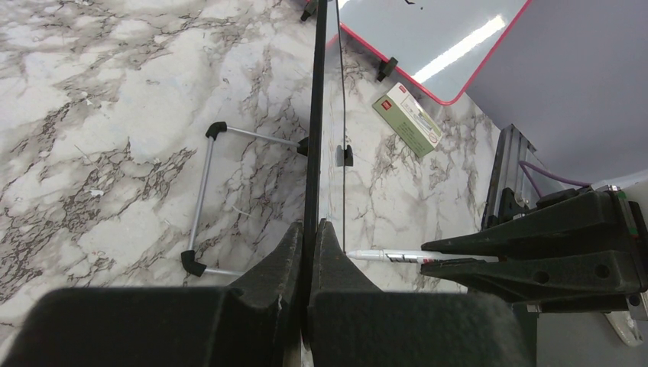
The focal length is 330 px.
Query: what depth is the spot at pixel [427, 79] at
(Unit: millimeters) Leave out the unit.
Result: 537
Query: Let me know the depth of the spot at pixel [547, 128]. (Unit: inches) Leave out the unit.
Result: 28.8
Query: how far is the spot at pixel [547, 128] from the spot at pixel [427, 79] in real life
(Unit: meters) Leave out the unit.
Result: 0.384
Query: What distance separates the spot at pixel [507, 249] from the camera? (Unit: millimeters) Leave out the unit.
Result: 243
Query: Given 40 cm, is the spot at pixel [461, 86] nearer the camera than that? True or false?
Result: False
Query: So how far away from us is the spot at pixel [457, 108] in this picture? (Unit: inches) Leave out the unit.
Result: 26.1
